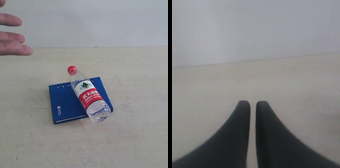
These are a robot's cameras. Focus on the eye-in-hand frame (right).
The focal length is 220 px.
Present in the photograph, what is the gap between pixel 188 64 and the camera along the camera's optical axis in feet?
2.23

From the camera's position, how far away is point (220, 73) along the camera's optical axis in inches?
25.06

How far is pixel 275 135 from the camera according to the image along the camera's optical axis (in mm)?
82

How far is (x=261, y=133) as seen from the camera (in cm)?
8.4

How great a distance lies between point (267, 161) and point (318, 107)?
42.4cm

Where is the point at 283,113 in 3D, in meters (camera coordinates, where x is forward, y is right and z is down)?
(0.460, 0.055, 0.059)

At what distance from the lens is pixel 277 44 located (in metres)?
0.67

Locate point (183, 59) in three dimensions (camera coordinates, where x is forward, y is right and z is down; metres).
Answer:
(0.670, -0.217, -0.074)

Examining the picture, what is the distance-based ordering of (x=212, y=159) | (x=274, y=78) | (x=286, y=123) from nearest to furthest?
(x=212, y=159), (x=286, y=123), (x=274, y=78)

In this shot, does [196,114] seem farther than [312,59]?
No

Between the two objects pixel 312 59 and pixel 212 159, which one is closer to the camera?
pixel 212 159

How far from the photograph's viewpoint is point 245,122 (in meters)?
0.09

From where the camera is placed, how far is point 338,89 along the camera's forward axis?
0.52 m

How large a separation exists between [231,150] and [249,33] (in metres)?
0.60

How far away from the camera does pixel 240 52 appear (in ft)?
2.21

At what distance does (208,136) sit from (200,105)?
0.11m

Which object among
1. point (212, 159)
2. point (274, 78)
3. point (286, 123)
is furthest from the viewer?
point (274, 78)

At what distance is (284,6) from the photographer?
61.0cm

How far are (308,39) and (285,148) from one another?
2.084 ft

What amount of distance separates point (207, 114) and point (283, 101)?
16.4 centimetres

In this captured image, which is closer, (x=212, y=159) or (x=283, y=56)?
(x=212, y=159)

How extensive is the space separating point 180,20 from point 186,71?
151mm

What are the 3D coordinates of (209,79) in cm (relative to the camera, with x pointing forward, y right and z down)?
(61.5, -12.8, -1.3)
